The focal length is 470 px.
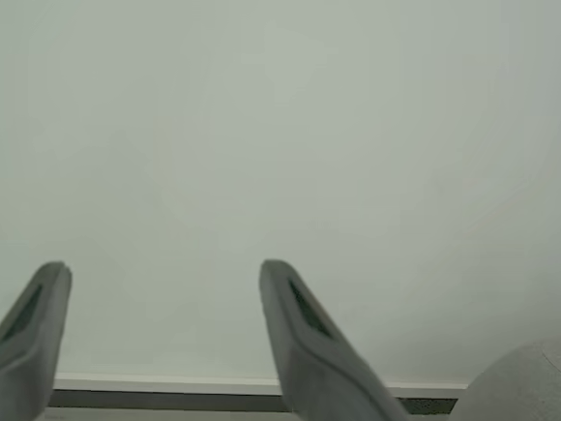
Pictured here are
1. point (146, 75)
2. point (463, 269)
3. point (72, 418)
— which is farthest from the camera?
point (463, 269)

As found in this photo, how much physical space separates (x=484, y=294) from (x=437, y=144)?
0.299 m

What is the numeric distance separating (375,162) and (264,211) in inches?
6.72

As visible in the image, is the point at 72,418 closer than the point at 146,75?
No

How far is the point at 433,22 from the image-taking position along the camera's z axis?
680mm

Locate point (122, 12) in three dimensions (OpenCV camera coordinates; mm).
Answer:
(-184, -238, 543)

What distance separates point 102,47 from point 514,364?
24.53 inches

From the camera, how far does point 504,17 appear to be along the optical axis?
71.0 cm

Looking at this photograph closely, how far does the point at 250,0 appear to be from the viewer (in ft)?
1.938

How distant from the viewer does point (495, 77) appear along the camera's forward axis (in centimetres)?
73.9

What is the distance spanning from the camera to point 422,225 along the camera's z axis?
79.4 centimetres

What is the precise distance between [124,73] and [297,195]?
29.7 cm

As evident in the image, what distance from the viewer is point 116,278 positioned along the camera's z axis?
660 mm

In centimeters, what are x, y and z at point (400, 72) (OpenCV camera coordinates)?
(15.3, -18.2, 69.1)

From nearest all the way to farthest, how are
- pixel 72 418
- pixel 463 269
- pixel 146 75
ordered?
pixel 146 75, pixel 72 418, pixel 463 269

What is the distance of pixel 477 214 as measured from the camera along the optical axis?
32.25 inches

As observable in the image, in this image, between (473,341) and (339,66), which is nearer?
(339,66)

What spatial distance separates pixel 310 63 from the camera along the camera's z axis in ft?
2.114

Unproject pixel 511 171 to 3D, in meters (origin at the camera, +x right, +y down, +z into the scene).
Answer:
(0.335, -0.056, 0.808)

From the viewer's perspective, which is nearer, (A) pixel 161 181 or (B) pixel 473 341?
(A) pixel 161 181

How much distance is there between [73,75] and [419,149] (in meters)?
0.490

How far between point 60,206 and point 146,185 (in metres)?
0.122

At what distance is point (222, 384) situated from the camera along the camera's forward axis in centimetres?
78.4
